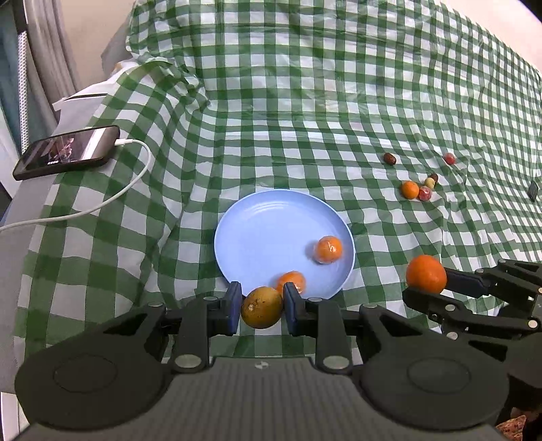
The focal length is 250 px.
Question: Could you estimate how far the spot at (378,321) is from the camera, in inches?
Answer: About 3.2 inches.

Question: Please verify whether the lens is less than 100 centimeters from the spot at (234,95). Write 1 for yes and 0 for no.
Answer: 1

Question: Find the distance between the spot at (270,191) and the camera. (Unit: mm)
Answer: About 409 millimeters.

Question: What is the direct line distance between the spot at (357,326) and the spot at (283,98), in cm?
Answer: About 59.5 centimeters.

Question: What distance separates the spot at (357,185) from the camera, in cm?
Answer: About 46.6 centimeters.

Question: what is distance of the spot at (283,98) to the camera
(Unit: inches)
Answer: About 22.3 inches.

